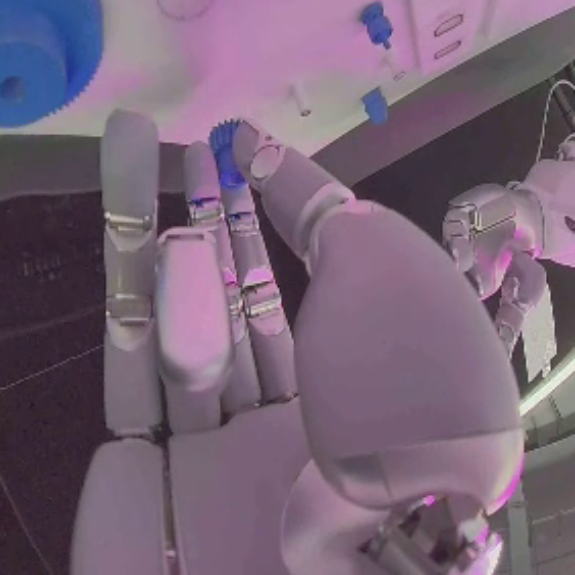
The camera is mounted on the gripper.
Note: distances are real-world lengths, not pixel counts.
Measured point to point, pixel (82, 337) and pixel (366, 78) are 682mm apart.
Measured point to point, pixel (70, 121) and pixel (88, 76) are 43mm apart.
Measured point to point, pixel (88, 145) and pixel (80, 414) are 582mm apart.
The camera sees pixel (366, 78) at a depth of 186mm.
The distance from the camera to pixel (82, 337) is 539mm.
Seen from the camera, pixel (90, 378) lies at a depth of 537mm.
